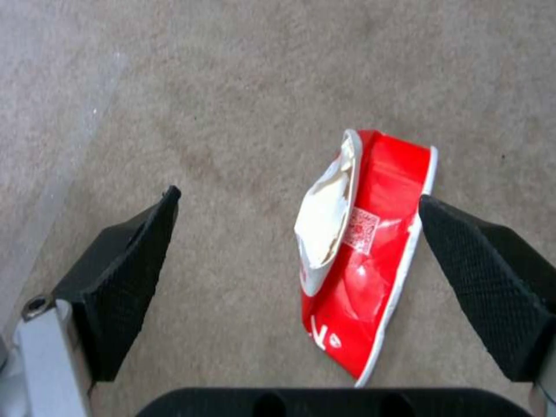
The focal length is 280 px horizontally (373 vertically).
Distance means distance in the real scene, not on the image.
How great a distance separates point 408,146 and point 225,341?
0.731 feet

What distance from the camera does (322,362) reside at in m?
0.258

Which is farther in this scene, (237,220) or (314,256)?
(237,220)

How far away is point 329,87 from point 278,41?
0.082 m

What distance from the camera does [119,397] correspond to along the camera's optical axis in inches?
11.59

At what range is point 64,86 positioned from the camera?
0.398 m

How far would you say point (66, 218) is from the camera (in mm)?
353

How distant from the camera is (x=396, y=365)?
24.1cm

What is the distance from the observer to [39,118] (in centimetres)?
39.6

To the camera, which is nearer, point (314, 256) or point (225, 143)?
point (314, 256)

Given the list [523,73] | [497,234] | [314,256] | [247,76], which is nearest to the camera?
[497,234]

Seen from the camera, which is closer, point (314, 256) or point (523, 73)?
point (314, 256)

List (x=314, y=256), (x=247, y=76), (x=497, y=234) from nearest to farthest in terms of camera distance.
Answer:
(x=497, y=234), (x=314, y=256), (x=247, y=76)

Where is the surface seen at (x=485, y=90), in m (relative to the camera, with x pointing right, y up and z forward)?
(0.199, 0.088, 0.273)

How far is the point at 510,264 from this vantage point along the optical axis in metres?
0.078

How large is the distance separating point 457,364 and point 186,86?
36.9 centimetres

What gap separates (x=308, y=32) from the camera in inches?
13.17

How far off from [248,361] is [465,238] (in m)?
0.226

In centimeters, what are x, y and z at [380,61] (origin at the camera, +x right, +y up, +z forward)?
(10.7, 12.0, 30.5)

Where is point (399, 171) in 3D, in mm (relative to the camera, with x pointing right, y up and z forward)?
(104, 26, 249)

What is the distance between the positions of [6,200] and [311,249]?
16.66 inches

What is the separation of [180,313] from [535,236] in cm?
33.4

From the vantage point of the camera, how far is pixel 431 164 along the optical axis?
0.808ft
